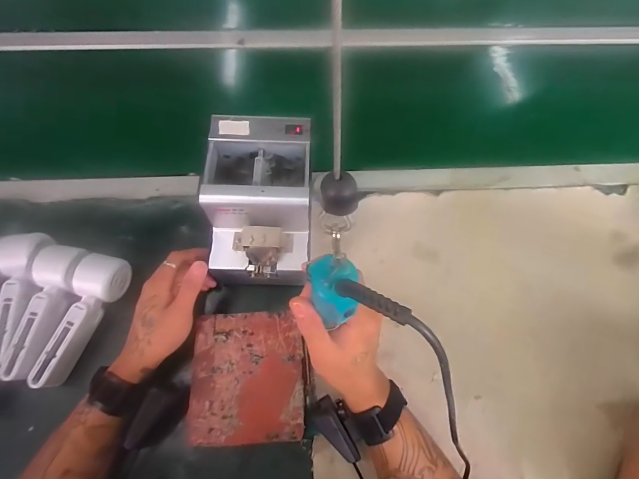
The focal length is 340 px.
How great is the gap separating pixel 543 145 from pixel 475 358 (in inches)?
46.86

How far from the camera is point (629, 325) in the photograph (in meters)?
0.453

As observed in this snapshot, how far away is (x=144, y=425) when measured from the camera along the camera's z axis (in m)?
0.377

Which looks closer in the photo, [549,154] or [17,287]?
[17,287]

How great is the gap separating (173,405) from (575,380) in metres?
0.503

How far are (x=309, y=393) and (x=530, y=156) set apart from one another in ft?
4.397

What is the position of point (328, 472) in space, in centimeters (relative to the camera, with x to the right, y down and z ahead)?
(1.0, 27.2, 39.4)

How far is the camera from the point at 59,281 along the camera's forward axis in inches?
16.50

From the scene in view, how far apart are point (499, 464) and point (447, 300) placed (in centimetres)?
19.8

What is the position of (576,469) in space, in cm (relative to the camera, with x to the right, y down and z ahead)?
(30.3, 27.1, 39.7)

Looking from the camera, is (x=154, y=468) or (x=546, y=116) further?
(x=546, y=116)

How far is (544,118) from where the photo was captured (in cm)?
124.9

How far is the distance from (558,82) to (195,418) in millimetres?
1460

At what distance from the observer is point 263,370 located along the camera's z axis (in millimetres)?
400

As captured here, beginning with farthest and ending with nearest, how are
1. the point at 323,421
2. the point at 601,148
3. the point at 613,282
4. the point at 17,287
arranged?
the point at 601,148, the point at 613,282, the point at 17,287, the point at 323,421

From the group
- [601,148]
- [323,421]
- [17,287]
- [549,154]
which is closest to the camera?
[323,421]

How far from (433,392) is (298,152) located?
1.134 ft

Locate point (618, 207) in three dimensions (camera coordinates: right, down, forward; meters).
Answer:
(0.468, -0.050, 0.528)

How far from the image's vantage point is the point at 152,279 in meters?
0.404

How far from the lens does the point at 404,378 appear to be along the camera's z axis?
43.3 cm

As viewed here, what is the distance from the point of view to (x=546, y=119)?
4.091 ft

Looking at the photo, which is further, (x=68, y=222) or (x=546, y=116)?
(x=546, y=116)

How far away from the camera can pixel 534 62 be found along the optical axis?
1172mm
